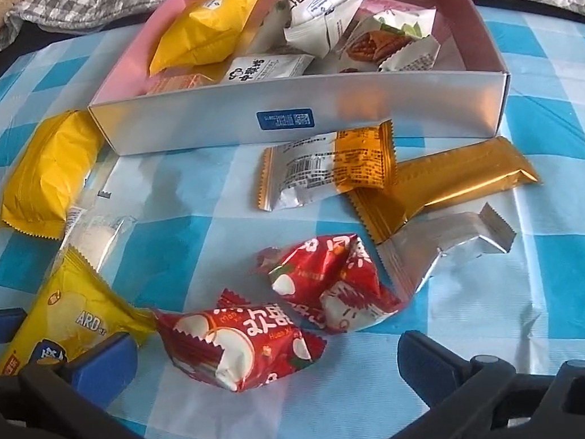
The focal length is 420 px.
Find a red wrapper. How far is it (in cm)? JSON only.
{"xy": [237, 347], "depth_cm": 13.9}
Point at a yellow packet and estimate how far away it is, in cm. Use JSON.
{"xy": [54, 165], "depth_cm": 24.3}
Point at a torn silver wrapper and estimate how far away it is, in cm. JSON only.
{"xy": [426, 244], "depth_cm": 16.7}
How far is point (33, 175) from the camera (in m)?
0.23
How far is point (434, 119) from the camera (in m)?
0.22
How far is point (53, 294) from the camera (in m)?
0.18
